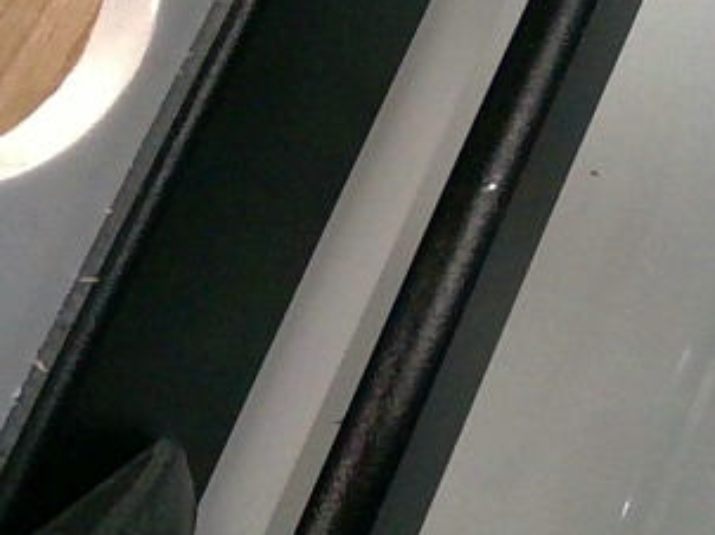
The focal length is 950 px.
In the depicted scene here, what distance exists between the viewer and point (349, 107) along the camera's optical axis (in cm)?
11.0

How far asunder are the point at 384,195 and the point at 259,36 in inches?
1.12

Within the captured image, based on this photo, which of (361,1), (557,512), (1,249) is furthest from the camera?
(557,512)

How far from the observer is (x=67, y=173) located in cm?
8.7

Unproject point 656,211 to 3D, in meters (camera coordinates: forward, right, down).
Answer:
(0.264, 0.086, -0.016)

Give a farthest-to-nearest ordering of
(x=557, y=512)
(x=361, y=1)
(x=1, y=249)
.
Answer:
(x=557, y=512) > (x=361, y=1) > (x=1, y=249)

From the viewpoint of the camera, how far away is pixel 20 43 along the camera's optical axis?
172 millimetres

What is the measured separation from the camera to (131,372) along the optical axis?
3.71 inches

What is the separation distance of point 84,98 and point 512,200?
0.041m

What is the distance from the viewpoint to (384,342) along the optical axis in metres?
0.089

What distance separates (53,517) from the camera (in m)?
0.092

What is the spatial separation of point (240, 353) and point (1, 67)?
94 millimetres

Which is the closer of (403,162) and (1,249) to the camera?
(1,249)

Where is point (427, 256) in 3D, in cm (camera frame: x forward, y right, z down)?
(8.9, 0.7, -0.1)

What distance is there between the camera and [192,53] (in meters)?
0.094

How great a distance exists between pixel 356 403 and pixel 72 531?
27 mm

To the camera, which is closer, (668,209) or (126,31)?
(126,31)

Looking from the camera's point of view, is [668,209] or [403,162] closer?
[403,162]

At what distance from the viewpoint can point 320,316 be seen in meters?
0.113

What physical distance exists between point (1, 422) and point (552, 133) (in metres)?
0.058

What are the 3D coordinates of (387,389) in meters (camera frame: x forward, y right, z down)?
(0.086, 0.003, 0.011)

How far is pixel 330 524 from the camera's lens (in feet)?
0.278

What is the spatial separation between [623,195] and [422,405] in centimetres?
20.1
